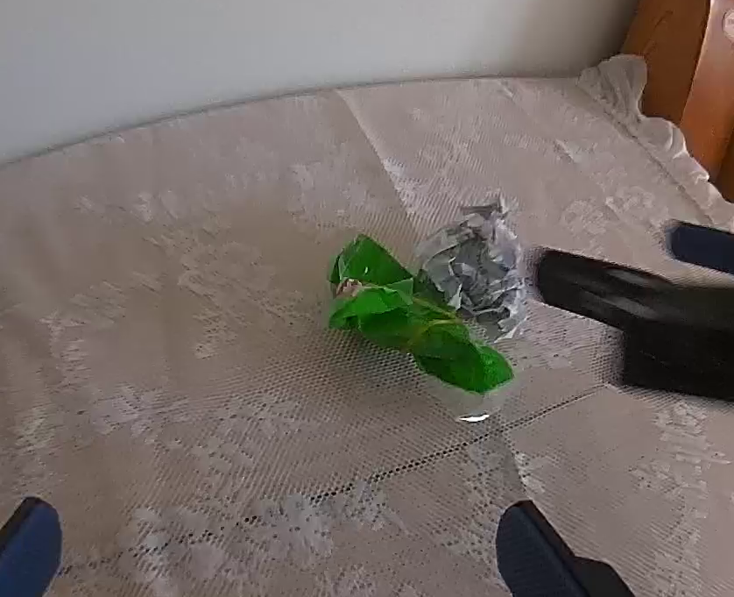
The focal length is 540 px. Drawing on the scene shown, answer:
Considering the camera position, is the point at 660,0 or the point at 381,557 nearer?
the point at 381,557

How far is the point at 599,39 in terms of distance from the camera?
19.26 inches

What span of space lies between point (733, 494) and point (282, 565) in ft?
0.84

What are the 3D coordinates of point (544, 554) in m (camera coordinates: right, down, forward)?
(0.035, 0.047, 0.090)

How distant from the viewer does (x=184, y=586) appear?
0.18m

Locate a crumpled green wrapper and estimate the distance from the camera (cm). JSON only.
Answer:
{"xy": [415, 323], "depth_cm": 23.9}

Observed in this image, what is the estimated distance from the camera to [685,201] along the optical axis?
40.4 centimetres

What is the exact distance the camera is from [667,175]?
1.384ft

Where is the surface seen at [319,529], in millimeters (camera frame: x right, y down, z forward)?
(-18, 95, 207)

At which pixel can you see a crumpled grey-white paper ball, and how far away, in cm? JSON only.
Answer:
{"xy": [476, 271], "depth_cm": 25.4}

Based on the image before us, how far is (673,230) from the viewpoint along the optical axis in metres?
0.23

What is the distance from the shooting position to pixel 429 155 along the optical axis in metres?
0.37

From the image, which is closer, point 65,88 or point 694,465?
point 694,465

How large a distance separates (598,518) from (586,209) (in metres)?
0.22

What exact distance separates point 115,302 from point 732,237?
0.30 metres

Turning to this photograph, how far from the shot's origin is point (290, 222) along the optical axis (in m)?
0.31

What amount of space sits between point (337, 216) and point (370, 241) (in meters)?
0.06

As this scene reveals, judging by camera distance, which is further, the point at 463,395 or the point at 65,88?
the point at 65,88

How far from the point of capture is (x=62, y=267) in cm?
27.0

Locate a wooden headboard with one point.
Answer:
(726, 82)
